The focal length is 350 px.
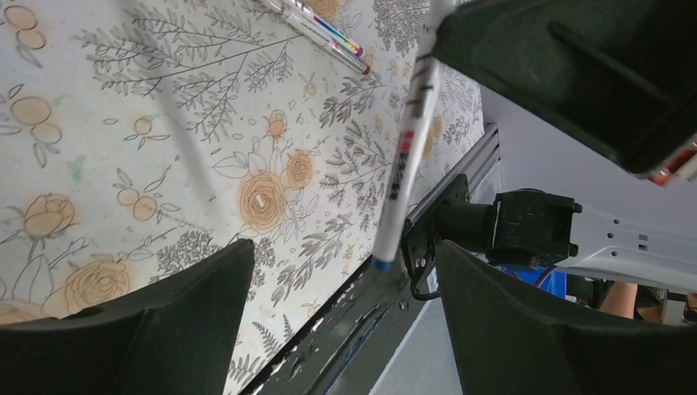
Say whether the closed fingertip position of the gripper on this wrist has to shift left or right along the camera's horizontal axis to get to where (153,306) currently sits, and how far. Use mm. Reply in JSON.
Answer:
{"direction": "left", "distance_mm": 41}

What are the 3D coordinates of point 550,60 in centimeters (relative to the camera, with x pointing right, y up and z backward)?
(6.4, 4.4, -11.1)

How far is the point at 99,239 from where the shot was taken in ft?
0.544

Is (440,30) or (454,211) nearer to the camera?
(440,30)

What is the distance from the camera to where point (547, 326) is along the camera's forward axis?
6.4cm

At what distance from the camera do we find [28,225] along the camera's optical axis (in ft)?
0.478

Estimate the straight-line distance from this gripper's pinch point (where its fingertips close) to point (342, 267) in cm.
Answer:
17.2

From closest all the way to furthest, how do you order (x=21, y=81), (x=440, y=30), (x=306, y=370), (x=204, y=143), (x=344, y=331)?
(x=440, y=30) → (x=21, y=81) → (x=204, y=143) → (x=306, y=370) → (x=344, y=331)

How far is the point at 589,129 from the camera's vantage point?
4.80 inches

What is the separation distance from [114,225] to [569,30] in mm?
203

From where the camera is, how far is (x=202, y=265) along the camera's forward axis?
0.358 ft

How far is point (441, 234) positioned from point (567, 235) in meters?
0.138

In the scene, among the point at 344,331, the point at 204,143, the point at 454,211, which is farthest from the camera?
the point at 454,211

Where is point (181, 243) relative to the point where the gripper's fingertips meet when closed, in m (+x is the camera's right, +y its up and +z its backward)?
(-0.092, -0.004, -0.049)

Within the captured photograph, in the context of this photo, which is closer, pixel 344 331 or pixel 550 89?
pixel 550 89

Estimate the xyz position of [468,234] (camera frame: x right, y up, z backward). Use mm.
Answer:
(142, -41, -425)

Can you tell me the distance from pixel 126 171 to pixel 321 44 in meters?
0.171

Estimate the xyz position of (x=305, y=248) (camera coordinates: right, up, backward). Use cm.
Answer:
(-3.5, -3.8, -27.8)

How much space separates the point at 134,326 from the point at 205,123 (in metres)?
0.162

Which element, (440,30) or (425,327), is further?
(425,327)

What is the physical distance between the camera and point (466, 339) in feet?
0.355

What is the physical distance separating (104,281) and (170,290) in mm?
110

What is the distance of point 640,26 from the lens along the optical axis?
10.9cm

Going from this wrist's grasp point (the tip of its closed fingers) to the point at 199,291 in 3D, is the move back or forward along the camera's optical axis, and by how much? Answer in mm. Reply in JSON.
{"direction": "back", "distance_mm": 55}

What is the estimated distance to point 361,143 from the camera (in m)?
0.330

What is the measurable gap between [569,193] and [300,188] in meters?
0.606

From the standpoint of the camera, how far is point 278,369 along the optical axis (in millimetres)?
260
